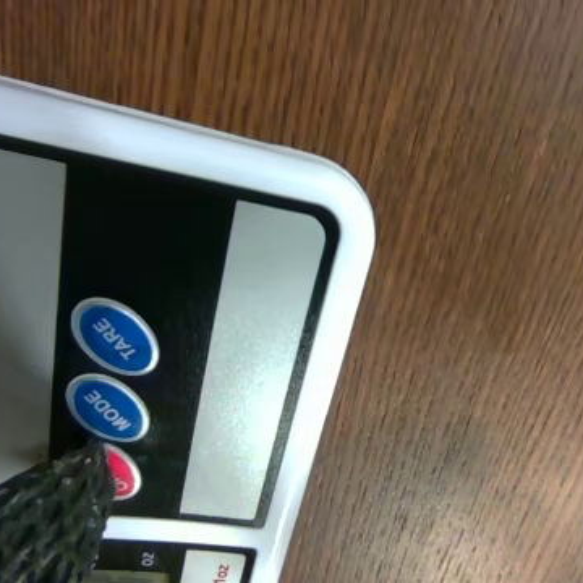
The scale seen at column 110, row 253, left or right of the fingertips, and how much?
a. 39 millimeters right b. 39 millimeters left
b
